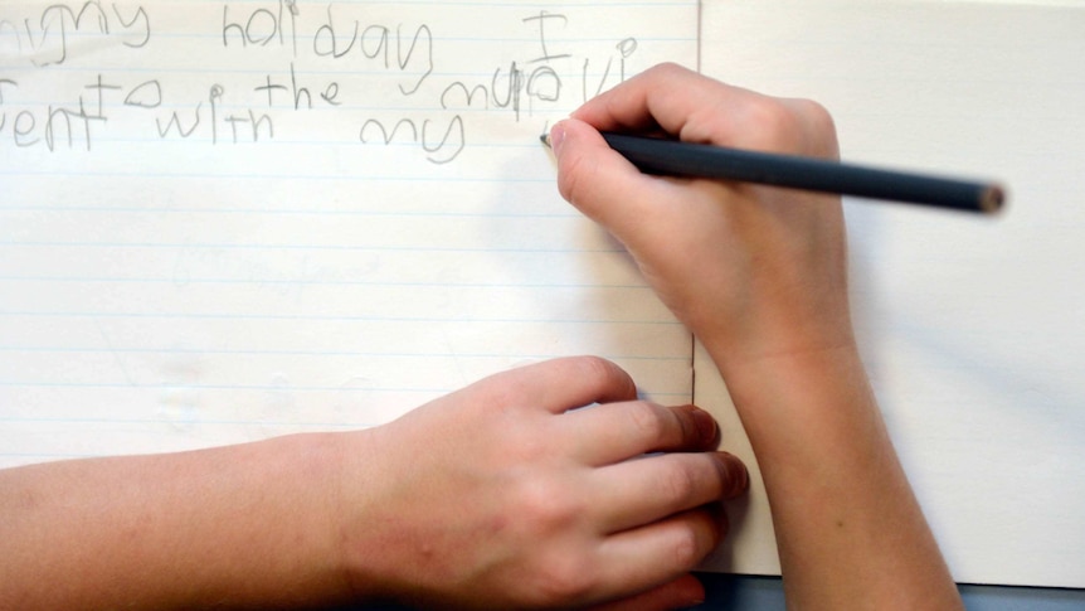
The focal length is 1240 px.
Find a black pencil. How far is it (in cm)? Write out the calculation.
Position in the image: (803, 174)
Edge pixels: (543, 140), (1003, 200)
Span in the image = √((1003 - 543)² + (200 - 140)²) = 464 px
Actual span ≈ 14.5 cm
Distance from the camera = focal length × actual span / span in the image = 1240 × 14.5 / 464 = 38.8 cm
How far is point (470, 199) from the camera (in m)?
0.507
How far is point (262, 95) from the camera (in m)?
0.517
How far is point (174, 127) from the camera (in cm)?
51.9
